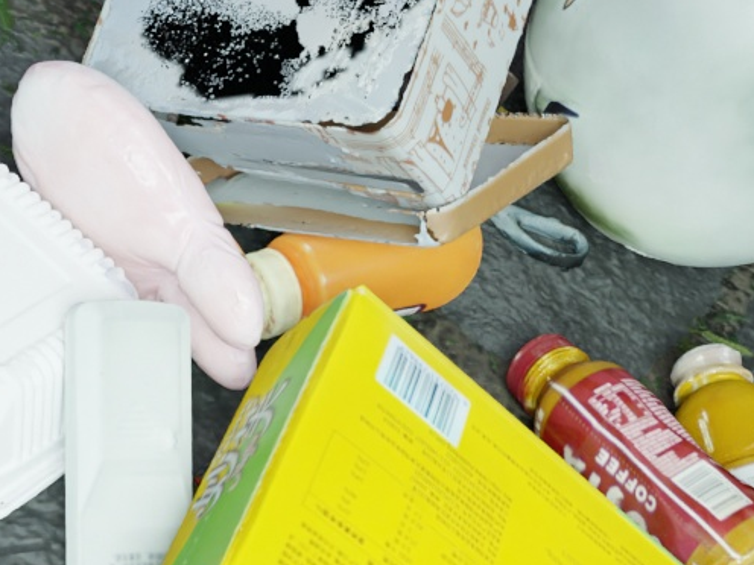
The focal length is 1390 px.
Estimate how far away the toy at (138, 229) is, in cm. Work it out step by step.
Endpoints: (20, 79), (262, 334)
Real size: about 15.2 cm
Apparent size = sqrt((262 - 20)^2 + (334 - 79)^2) = 352 px
Distance = focal length * real size / apparent size = 1390 * 15.2 / 352 = 60.0 cm
